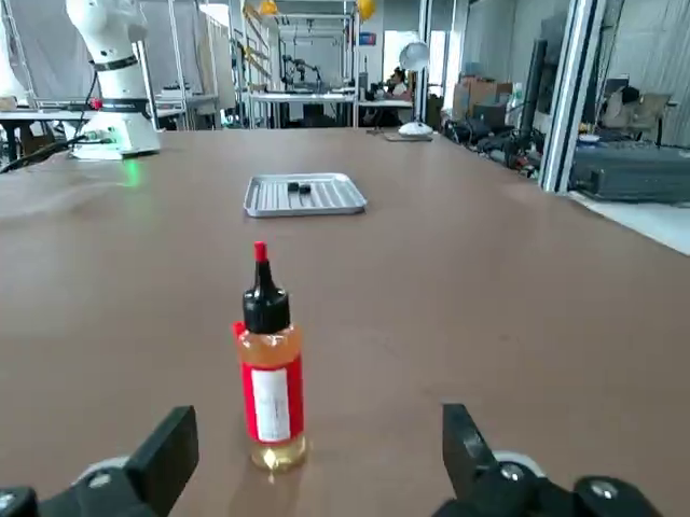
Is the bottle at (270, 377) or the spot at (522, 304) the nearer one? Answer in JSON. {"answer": "bottle at (270, 377)"}
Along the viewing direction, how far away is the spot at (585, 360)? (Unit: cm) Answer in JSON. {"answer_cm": 32.2}
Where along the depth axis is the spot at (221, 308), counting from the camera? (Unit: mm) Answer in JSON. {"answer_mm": 392}
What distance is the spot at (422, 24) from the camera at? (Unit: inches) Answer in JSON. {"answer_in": 65.6}
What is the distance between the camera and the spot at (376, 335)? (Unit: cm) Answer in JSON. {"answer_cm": 35.2}
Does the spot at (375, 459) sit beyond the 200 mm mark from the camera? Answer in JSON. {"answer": true}
